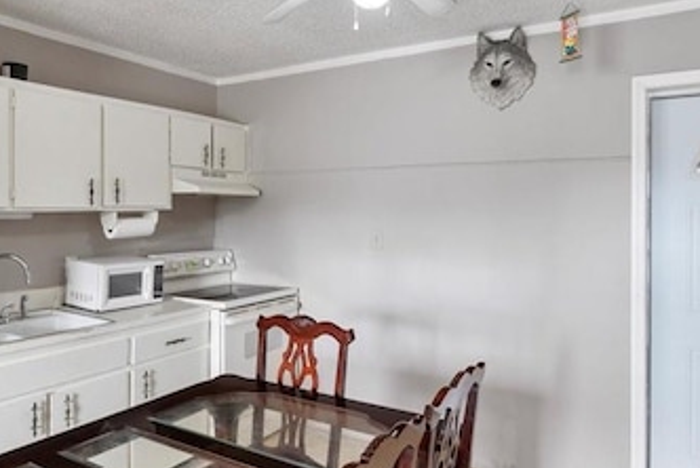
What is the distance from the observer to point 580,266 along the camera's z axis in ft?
9.99

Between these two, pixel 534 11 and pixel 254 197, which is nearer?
pixel 534 11

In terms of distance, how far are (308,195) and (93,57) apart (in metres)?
1.54

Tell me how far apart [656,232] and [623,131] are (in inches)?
20.8

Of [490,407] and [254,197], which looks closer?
[490,407]

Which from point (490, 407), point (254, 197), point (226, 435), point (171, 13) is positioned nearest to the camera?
point (226, 435)

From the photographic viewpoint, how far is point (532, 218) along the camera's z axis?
124 inches

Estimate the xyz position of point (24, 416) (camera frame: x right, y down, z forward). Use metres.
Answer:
(-1.34, 0.74, 2.28)

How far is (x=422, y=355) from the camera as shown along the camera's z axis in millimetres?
3445

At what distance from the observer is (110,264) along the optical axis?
2.99 meters

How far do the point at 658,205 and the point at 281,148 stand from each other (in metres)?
2.17

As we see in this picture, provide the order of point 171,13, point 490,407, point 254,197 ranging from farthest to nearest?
point 254,197
point 490,407
point 171,13

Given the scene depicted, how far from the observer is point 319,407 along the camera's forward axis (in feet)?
6.75

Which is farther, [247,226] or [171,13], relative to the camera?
[247,226]

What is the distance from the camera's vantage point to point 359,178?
142 inches

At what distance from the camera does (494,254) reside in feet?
10.6

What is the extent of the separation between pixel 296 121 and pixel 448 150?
1.05 meters

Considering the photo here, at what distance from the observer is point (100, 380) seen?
261cm

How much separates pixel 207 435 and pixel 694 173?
100 inches

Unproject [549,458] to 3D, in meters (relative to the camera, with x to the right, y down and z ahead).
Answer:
(0.99, 1.13, 3.16)

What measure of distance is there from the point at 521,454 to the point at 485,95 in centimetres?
190

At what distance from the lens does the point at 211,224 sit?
13.5ft

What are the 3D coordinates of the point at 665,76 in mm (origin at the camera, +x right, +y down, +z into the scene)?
(1431, -733, 2859)
